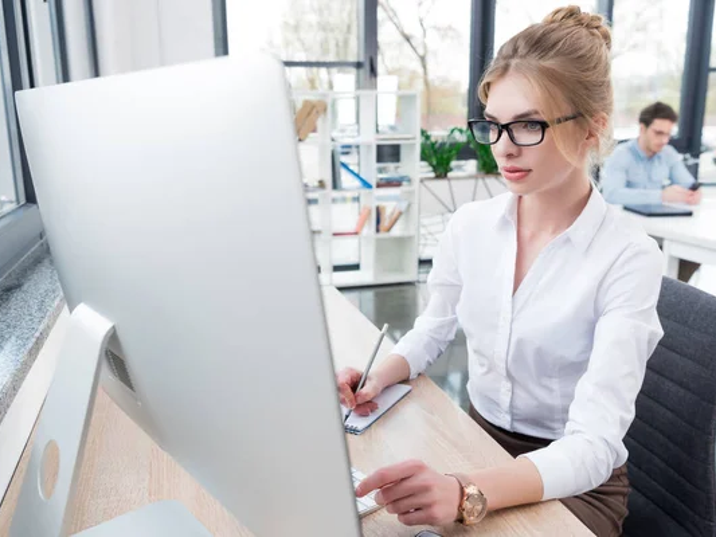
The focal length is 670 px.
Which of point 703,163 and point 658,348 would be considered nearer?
point 658,348

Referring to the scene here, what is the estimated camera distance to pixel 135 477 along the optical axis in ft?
2.91

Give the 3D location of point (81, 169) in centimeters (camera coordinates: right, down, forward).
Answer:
(-24, -9, 58)

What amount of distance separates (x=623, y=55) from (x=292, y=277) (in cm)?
580

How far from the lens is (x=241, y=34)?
4745 millimetres

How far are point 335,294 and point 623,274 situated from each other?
79 centimetres

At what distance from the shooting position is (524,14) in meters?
5.19

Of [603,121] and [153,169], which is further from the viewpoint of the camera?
[603,121]

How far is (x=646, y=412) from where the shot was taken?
3.95 feet

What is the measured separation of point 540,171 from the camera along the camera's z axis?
118cm

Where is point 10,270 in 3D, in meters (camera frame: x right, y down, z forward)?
(-0.74, 0.00, 1.41)

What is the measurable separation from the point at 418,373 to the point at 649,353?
1.31ft

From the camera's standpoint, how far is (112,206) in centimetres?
55

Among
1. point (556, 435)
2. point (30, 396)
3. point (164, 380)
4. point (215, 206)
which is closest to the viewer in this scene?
point (215, 206)

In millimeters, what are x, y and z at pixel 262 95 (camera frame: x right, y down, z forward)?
(-52, -95, 365)

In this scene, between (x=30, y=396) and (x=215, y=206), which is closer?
(x=215, y=206)

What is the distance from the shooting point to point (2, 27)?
5.79 ft

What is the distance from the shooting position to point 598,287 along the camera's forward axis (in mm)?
1106

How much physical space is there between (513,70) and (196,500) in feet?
2.89

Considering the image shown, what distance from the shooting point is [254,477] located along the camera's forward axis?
0.50m

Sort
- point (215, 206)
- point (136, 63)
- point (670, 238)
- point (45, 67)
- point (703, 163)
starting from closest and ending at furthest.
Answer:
point (215, 206), point (45, 67), point (670, 238), point (136, 63), point (703, 163)

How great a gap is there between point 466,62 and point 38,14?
358 cm

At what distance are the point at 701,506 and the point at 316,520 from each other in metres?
0.89
